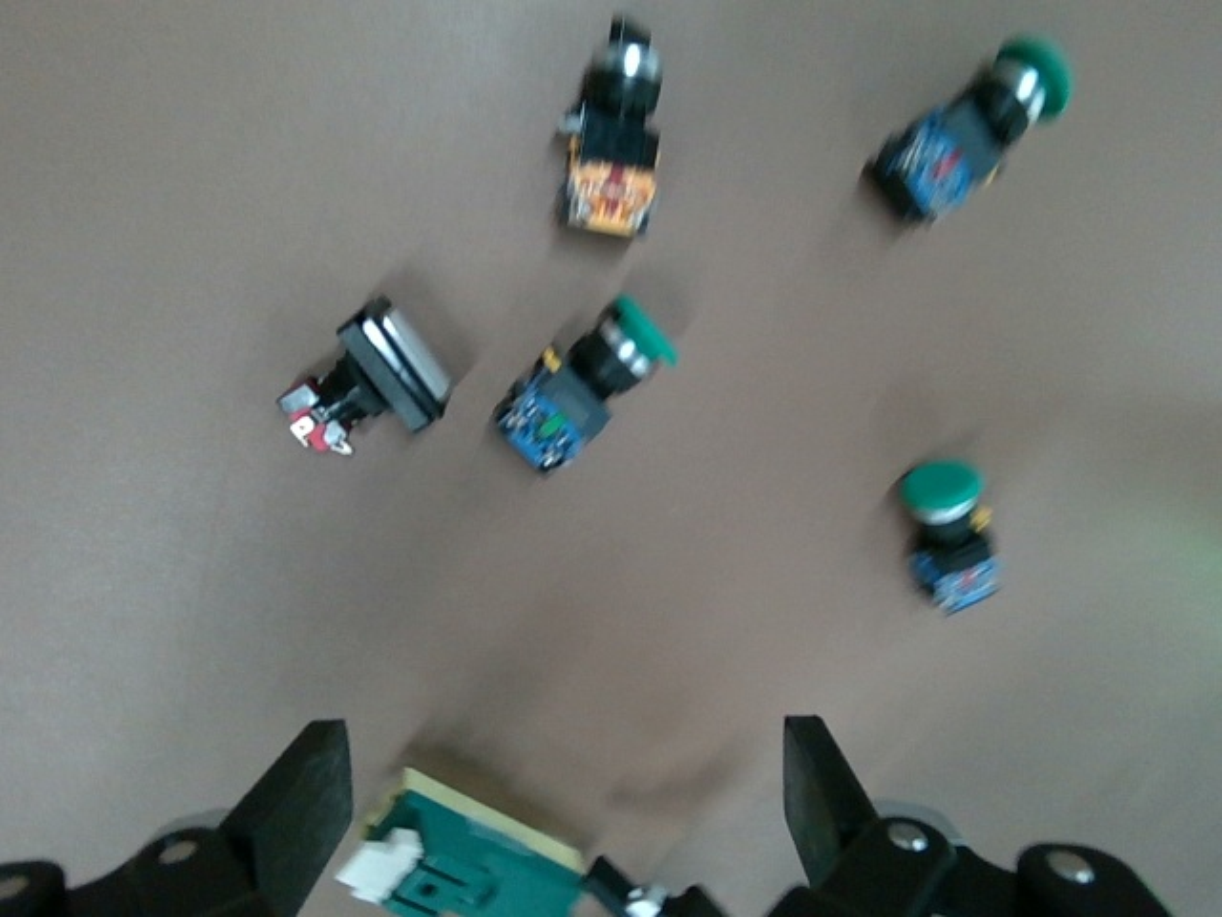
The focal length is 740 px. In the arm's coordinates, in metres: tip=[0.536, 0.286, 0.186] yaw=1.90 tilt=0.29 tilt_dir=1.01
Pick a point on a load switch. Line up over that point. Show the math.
Load switch: pixel (480, 862)
Going straight down, the gripper lands at: (511, 457)
Gap right in the image ≈ -0.029 m
Gap up in the image ≈ -0.199 m
Image right, in the arm's axes = (cos(yaw), sin(yaw)) = (cos(1.90), sin(1.90)) = (-0.323, 0.946)
Image up, in the arm's axes = (-sin(yaw), cos(yaw)) = (-0.946, -0.323)
Move = gap right × image right + gap up × image up = -0.029 × (-0.323, 0.946) + (-0.199) × (-0.946, -0.323) = (0.198, 0.037) m
New position = tip + move = (0.536, 0.286) + (0.198, 0.037) = (0.734, 0.323) m
Distance to move = √(0.198² + 0.037²) = 0.201 m
Lined up already (within 0.02 m)? 0.201 ≥ 0.02, so no
